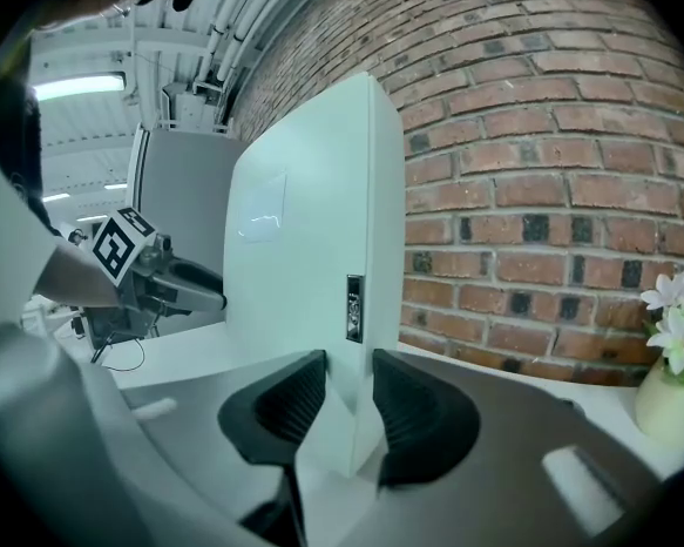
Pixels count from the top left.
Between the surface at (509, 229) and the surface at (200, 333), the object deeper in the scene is the surface at (200, 333).
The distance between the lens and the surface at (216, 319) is 71.7 cm.
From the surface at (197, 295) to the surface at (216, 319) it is 69.4 cm.
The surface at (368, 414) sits 10.9 cm from the camera.
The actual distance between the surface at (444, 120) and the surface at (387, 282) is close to 34.4 cm.
